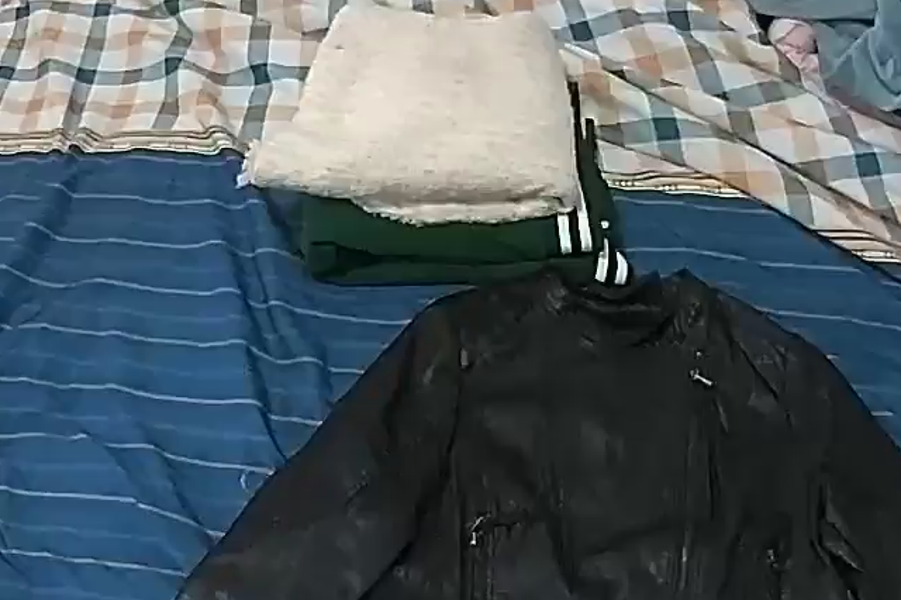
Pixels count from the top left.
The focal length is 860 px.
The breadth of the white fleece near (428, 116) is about 291mm.
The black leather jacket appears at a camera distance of 762mm.
